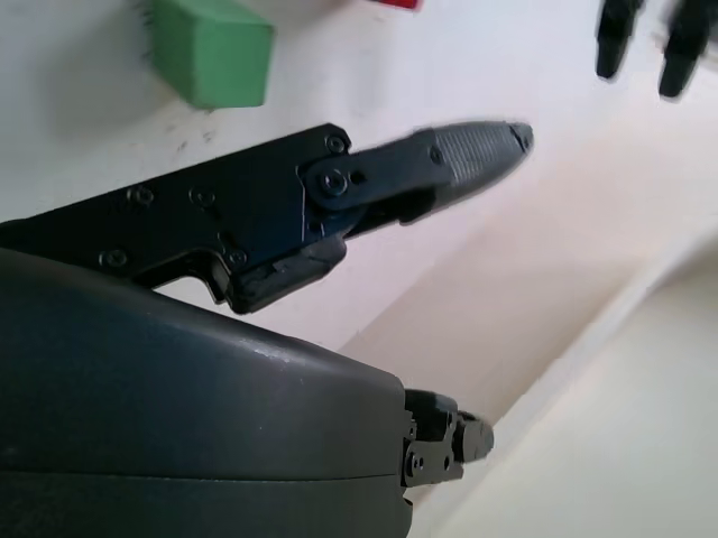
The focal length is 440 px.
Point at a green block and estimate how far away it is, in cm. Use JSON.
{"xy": [210, 44], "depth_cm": 22.5}
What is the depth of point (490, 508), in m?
0.770
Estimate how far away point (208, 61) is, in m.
0.229
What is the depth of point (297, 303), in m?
0.541
